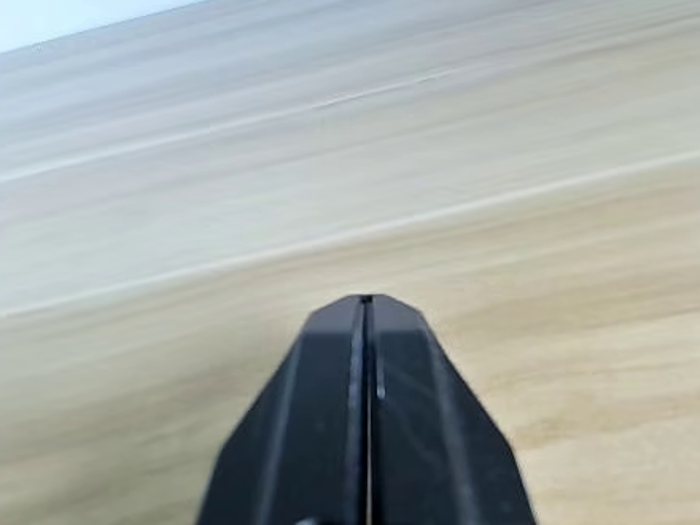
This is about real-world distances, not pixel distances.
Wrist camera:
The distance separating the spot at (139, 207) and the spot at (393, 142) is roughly 111 millimeters.
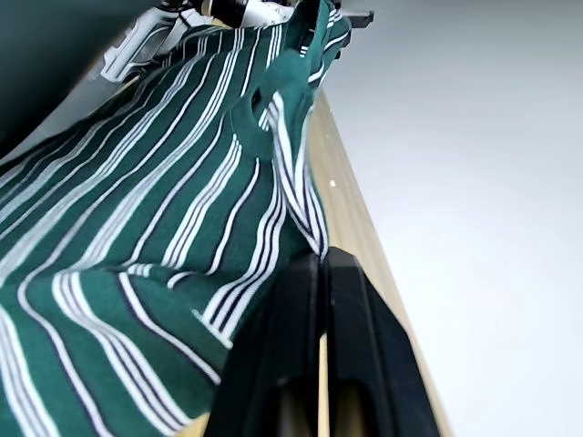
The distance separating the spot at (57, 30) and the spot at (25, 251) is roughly 122 millimeters.
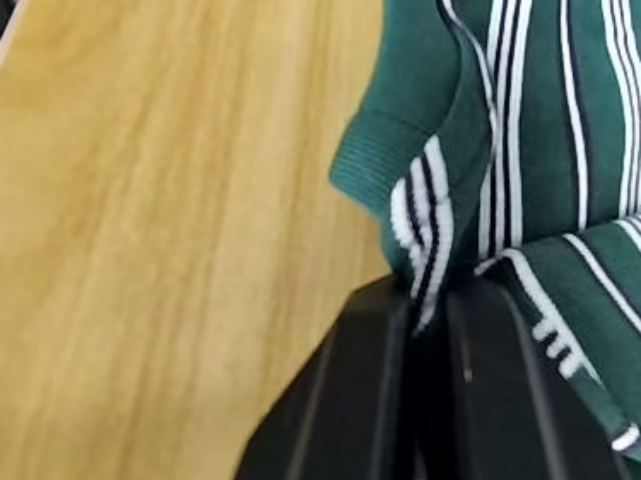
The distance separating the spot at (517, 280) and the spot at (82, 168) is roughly 92 millimeters.
